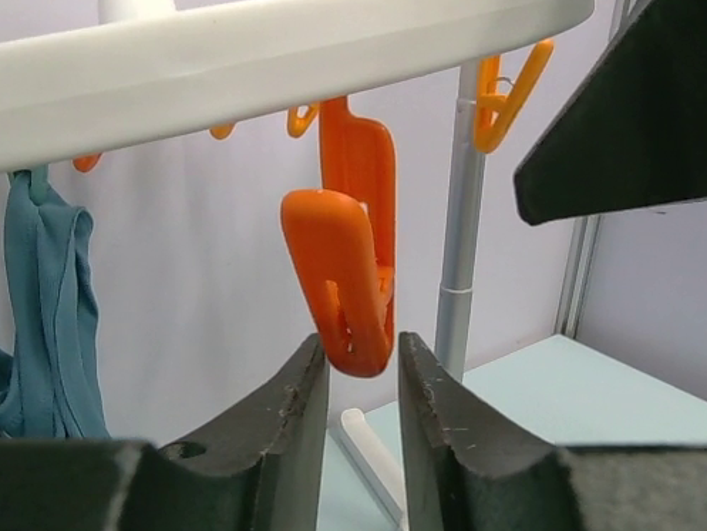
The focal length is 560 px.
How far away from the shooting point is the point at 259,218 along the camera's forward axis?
52.9 centimetres

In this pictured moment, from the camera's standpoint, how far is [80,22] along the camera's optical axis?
15.30 inches

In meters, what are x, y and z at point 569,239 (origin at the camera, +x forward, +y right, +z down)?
(0.888, 0.347, -0.043)

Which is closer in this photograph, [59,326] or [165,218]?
[59,326]

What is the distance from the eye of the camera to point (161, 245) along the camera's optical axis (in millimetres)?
478

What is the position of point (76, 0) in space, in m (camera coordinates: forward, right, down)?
(0.384, -0.190, -0.181)

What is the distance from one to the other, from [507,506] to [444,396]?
0.175 ft

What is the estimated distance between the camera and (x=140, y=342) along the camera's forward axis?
1.613 ft

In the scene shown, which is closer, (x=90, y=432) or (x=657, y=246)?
(x=90, y=432)

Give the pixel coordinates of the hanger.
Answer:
(263, 53)

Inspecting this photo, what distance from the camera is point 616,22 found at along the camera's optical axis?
2.514ft

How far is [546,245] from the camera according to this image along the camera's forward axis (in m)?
0.851

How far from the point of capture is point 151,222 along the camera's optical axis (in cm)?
46.7

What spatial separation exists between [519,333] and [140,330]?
595 mm

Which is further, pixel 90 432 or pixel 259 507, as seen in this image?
pixel 90 432

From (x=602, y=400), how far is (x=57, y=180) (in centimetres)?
68.3

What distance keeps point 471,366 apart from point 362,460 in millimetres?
280

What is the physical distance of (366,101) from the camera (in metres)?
0.569
